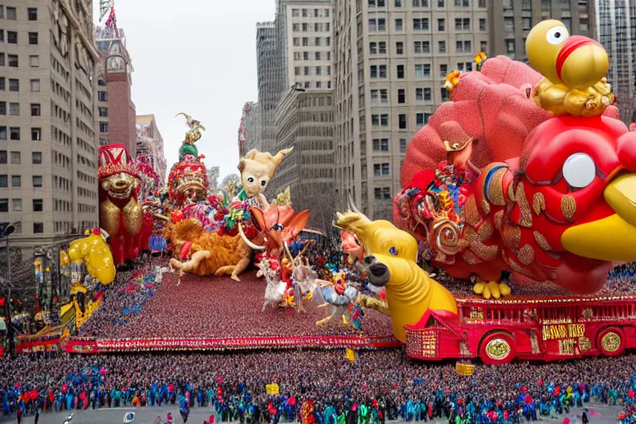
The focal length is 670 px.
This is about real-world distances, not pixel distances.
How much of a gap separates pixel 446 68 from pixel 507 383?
1520 inches

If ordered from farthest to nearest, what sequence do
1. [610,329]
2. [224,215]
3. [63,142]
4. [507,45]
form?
1. [507,45]
2. [63,142]
3. [224,215]
4. [610,329]

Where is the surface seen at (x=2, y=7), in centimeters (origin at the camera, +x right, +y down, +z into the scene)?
(-1766, -1149, 3750)

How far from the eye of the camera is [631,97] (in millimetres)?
62281

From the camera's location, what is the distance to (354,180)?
5597cm

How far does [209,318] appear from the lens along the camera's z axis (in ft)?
86.6

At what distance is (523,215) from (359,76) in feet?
123

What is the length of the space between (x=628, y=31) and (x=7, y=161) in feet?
209

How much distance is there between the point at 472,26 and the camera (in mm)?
53375

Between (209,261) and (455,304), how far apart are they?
50.6ft

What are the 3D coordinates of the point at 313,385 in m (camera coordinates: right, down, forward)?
(-0.13, 4.98, 19.20)

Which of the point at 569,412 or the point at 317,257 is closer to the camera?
the point at 569,412

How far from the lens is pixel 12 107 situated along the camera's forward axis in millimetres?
37875

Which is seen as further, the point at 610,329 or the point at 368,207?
the point at 368,207

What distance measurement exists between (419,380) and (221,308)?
11237mm

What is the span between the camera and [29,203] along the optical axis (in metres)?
37.5

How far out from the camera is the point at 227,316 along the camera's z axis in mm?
26828

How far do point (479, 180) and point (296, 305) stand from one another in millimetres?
9495

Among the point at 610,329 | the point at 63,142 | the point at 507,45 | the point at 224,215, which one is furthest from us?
the point at 507,45

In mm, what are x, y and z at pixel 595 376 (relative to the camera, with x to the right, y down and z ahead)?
(8217, 4876, 19844)

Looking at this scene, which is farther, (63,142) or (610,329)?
(63,142)

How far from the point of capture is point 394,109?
176 feet

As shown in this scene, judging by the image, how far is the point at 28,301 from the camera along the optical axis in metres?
33.8
